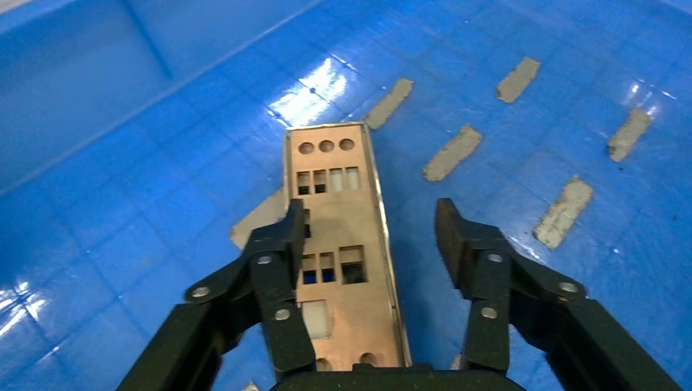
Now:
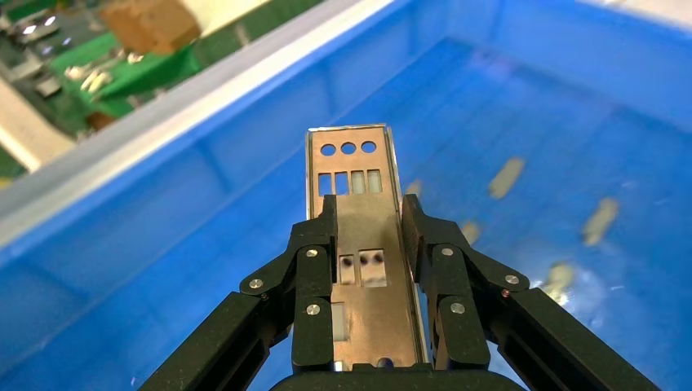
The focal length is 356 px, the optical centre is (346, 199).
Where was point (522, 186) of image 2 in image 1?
[537, 90]
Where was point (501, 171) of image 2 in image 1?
[512, 71]
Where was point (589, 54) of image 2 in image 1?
out of view
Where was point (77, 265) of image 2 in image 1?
out of view
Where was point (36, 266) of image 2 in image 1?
out of view
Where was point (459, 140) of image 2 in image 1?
[463, 34]
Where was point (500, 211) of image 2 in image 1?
[508, 117]
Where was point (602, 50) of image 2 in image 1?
out of view
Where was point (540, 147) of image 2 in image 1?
[563, 46]
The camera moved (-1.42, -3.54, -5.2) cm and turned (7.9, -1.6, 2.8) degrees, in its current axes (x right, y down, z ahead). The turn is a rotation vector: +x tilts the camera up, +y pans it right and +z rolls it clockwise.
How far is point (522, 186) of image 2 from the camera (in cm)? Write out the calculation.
Match in image 1: (537, 90)
Lens distortion: small
Corrected for the turn = (537, 90) rotated by (-7.9, 1.6, -2.8) degrees = (539, 131)
Shift in y = 131 - 186 = -55 px
Pixels from centre = 131 - 199 = -68 px
Depth = (focal length × move down - pixels from centre × move ahead) / shift = (356 × (-3.54) - (-68) × (-5.2)) / (-55) = (-1260.24 - 353.6) / (-55) = -1613.84 / (-55) = 29.3 cm
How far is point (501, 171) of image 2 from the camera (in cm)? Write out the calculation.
Match in image 1: (512, 71)
Lens distortion: small
Corrected for the turn = (512, 71) rotated by (-7.9, 1.6, -2.8) degrees = (512, 115)
Shift in y = 115 - 171 = -56 px
Pixels from centre = 115 - 199 = -84 px
Depth = (focal length × move down - pixels from centre × move ahead) / shift = (356 × (-3.54) - (-84) × (-5.2)) / (-56) = (-1260.24 - 436.8) / (-56) = -1697.04 / (-56) = 30.3 cm
